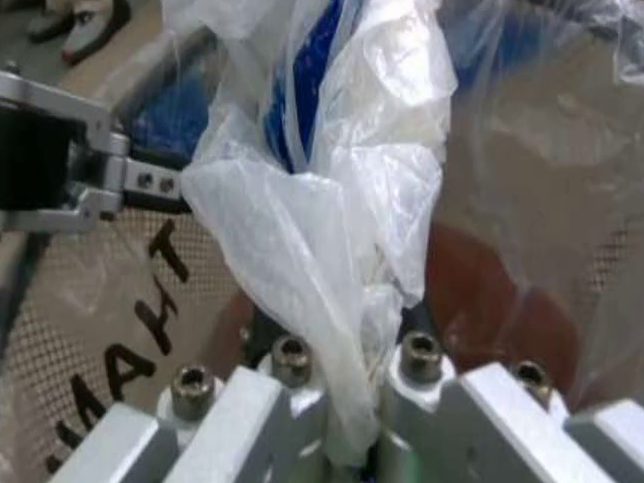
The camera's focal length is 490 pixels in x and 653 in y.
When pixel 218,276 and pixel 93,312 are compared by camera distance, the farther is pixel 218,276.
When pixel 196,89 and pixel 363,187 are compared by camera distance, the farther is pixel 196,89.
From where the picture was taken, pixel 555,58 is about 16.5 centimeters away.
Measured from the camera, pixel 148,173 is 20.6 centimeters away.
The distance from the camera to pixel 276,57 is 10.5 centimeters.
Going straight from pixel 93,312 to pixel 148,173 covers 5.0 centimeters.
